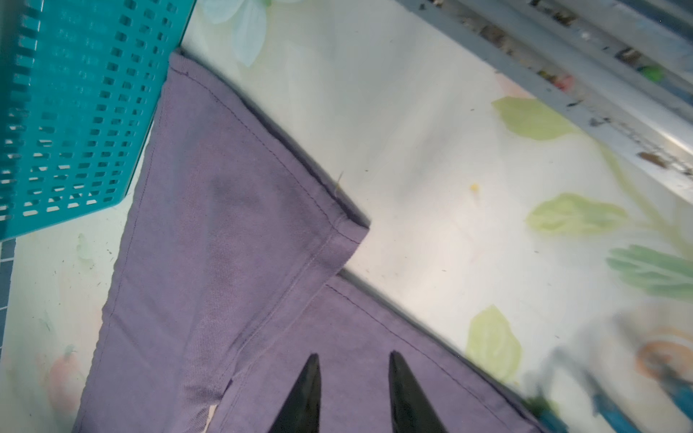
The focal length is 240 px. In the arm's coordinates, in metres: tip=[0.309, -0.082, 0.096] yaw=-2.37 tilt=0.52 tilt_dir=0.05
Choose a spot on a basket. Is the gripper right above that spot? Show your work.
Basket: at (85, 51)
Going straight down, the gripper lands at: (397, 285)
Offset right in the picture ≈ -0.194 m
Offset up in the picture ≈ 0.149 m
Picture right, in the arm's axes = (cos(yaw), sin(yaw)) = (cos(-2.37), sin(-2.37)) = (-0.717, -0.697)
Picture up, in the arm's axes = (-sin(yaw), cos(yaw)) = (0.697, -0.717)
Move = offset right · picture right + offset up · picture up = -0.194 · (-0.717, -0.697) + 0.149 · (0.697, -0.717) = (0.243, 0.028) m
Target = tip + move = (0.309, -0.082) + (0.243, 0.028) = (0.552, -0.054) m
Distance to move = √(0.243² + 0.028²) = 0.245 m
Lined up (within 0.02 m)? 0.245 ≥ 0.02, so no
